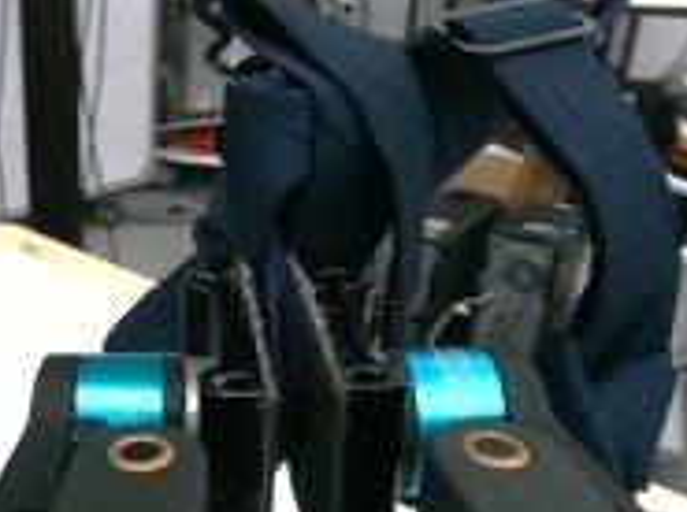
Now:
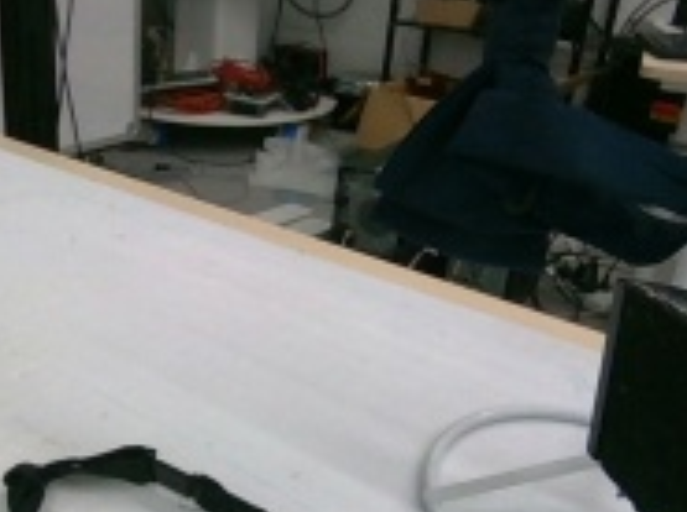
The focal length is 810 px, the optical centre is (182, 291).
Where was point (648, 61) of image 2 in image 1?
[684, 129]
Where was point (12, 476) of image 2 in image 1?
out of view
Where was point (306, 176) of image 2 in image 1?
hidden
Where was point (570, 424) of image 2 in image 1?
out of view
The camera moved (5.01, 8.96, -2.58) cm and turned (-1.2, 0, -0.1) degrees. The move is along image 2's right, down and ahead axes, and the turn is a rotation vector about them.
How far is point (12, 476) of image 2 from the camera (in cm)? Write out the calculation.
In image 1: out of view, so can't triangulate
Estimated depth ~ 29.7 cm
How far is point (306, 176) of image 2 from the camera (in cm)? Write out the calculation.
In image 1: hidden, so can't triangulate
Estimated depth ~ 269.8 cm
